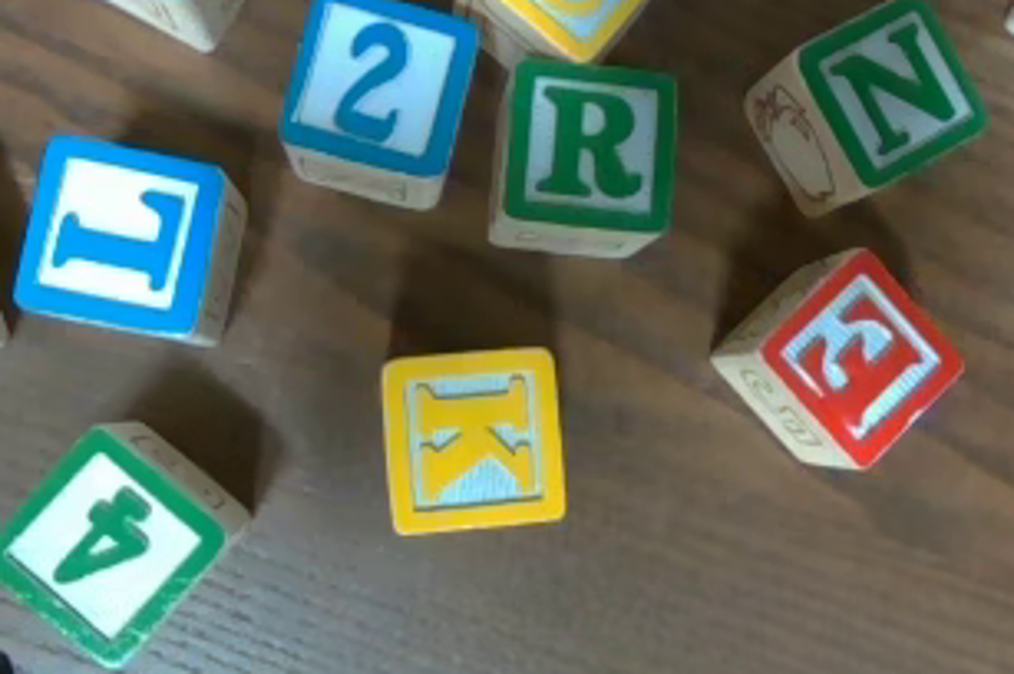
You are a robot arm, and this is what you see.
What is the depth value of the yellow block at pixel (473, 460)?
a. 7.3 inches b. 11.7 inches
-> a.
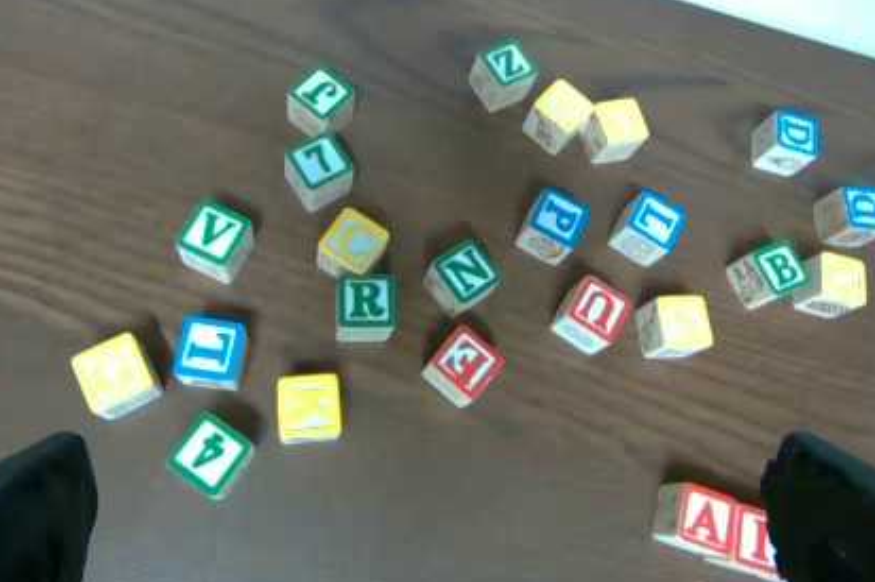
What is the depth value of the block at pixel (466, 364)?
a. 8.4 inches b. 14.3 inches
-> b.
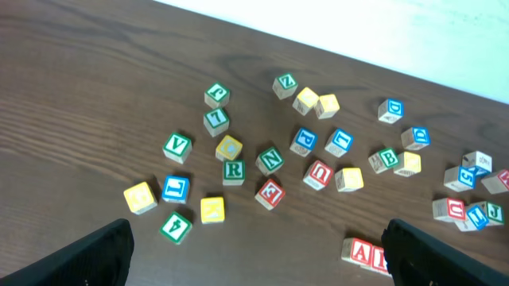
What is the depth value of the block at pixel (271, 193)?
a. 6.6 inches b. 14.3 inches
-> b.
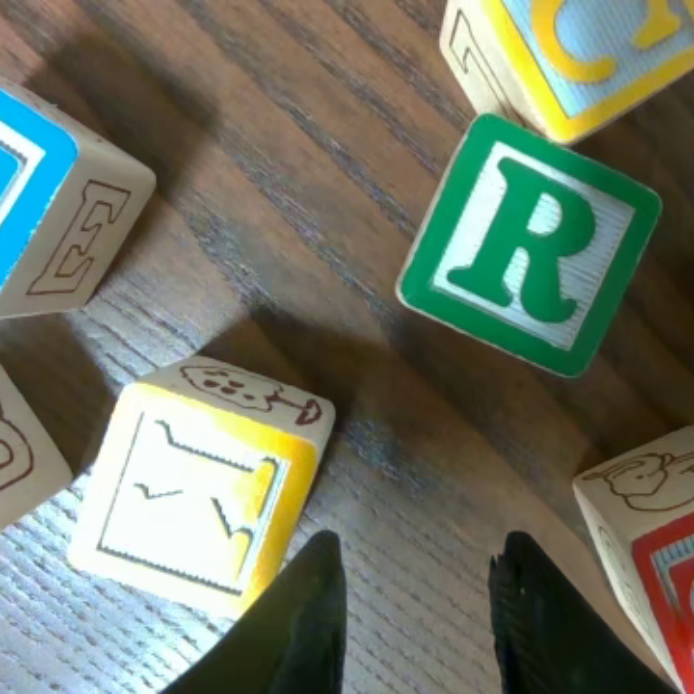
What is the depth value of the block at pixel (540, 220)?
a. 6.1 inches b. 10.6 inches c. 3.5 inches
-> c.
